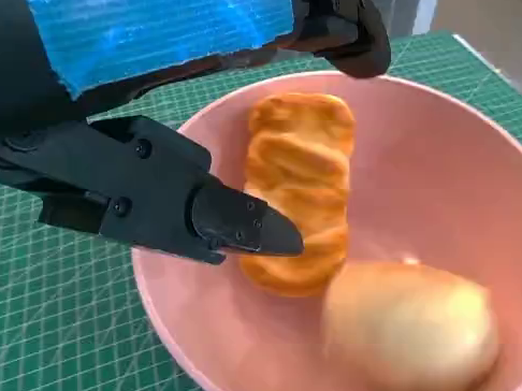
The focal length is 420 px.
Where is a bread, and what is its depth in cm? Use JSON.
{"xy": [301, 132], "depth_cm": 20.8}
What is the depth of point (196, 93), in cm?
40.4
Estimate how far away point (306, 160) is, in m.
0.20
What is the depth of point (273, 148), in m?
0.21
